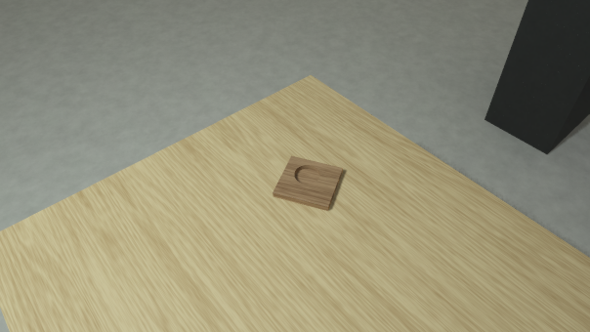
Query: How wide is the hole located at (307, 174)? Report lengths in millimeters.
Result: ~48 millimeters
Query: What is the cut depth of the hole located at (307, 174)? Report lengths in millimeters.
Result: ~10 millimeters
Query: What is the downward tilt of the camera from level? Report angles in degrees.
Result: ~47°
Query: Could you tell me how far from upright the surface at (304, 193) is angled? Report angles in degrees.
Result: ~90°
